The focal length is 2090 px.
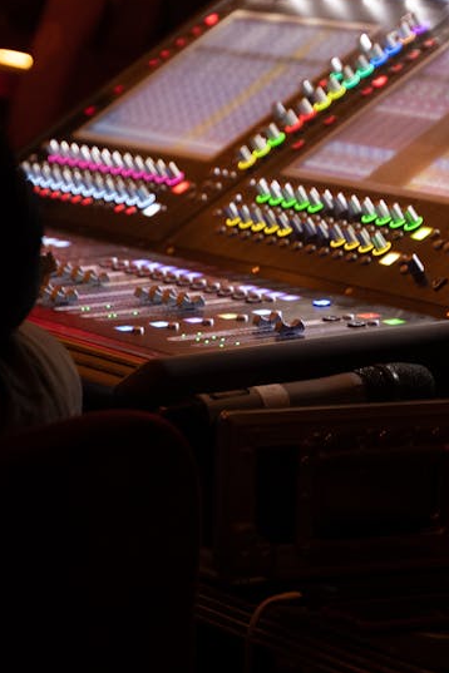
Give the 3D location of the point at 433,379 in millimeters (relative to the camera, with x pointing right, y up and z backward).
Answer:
(233, -48, -2320)

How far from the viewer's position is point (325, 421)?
213 centimetres

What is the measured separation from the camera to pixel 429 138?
274 cm

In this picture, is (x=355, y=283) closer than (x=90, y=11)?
Yes

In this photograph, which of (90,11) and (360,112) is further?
(90,11)

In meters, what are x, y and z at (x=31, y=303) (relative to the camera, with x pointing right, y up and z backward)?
(-0.17, 0.03, -1.84)

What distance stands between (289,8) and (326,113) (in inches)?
13.1

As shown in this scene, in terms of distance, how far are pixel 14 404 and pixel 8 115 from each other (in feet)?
8.57

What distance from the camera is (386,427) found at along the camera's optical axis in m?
2.14

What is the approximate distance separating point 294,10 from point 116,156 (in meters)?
0.35

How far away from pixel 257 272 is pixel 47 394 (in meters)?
0.75

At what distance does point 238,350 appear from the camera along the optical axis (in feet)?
7.54

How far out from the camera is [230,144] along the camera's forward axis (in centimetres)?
299

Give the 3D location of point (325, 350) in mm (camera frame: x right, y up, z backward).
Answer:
(113, -15, -2329)

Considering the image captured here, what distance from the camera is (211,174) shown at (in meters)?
2.97

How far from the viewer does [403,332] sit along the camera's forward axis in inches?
91.9

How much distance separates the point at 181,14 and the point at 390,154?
0.83m

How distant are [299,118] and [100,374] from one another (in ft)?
2.47

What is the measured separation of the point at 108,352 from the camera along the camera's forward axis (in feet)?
7.76

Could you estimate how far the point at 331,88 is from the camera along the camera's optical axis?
296 cm
